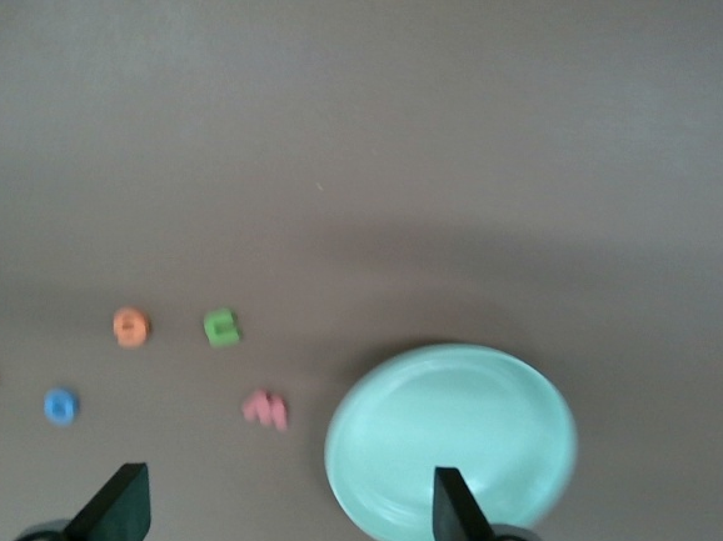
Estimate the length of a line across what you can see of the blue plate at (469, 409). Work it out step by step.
Physical size ~ 19.6 cm
Edge pixels: (329, 480), (567, 409)
Apparent size = sqrt((567 - 329)**2 + (480 - 409)**2) = 248 px
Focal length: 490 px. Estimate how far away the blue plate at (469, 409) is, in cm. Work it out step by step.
Distance = focal length * physical size / apparent size = 490 * 19.6 / 248 = 38.7 cm
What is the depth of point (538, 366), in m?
0.387
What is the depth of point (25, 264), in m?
0.363
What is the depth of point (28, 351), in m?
0.387
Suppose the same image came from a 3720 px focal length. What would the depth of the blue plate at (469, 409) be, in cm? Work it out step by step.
Distance = focal length * physical size / apparent size = 3720 * 19.6 / 248 = 294.0 cm
